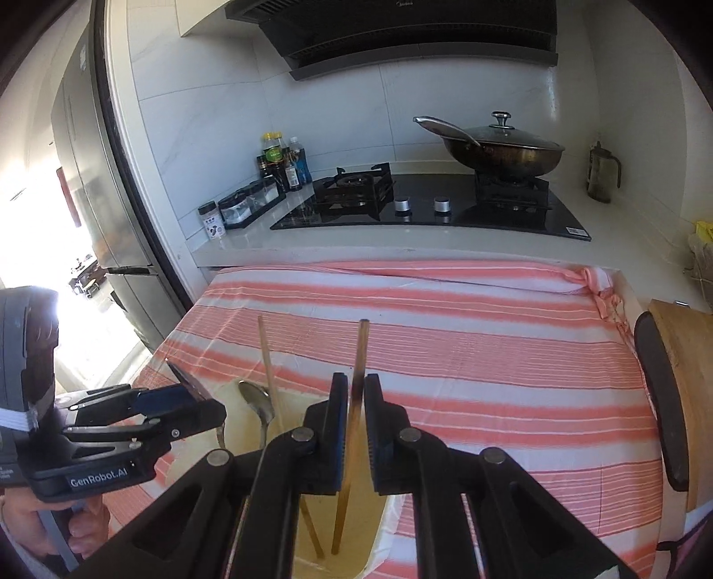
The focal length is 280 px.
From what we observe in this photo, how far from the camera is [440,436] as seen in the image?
0.841 ft

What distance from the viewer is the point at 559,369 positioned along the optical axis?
0.27 meters

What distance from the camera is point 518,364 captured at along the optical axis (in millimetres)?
298

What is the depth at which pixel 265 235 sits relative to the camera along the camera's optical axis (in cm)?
64.1

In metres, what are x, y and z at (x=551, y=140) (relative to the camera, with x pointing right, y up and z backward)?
(0.668, 0.561, -0.600)

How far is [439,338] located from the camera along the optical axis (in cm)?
36.1

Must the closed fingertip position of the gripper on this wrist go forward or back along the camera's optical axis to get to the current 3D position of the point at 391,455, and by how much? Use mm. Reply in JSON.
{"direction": "back", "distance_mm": 57}

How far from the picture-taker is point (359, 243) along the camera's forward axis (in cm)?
50.6

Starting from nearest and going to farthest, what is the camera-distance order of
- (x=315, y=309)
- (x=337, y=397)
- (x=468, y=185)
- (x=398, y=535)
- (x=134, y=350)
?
1. (x=337, y=397)
2. (x=398, y=535)
3. (x=315, y=309)
4. (x=468, y=185)
5. (x=134, y=350)

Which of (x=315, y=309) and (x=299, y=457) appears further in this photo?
(x=315, y=309)

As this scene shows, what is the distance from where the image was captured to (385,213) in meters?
0.59

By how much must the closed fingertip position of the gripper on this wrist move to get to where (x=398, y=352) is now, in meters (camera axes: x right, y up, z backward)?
(0.061, -0.023, -0.230)

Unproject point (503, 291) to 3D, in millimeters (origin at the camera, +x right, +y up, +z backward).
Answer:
(250, 27, -400)

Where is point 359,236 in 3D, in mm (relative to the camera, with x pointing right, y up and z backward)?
(15, 141, -529)

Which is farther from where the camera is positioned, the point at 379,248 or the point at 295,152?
the point at 295,152

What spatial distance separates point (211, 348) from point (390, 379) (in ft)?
1.03

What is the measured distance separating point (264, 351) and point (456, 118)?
898mm

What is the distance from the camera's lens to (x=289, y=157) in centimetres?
88.9

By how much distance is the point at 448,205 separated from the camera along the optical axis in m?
0.52

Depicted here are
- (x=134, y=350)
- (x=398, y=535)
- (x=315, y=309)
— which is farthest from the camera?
(x=134, y=350)

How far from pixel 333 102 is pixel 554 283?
3.027 feet

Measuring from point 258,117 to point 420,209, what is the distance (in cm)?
77.6

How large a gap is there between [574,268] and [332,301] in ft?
1.41

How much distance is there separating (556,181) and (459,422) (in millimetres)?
919

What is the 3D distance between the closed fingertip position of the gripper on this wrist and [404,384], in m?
0.21

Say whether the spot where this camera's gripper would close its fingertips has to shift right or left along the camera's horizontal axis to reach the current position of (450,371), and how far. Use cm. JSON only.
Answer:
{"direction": "right", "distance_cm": 12.1}
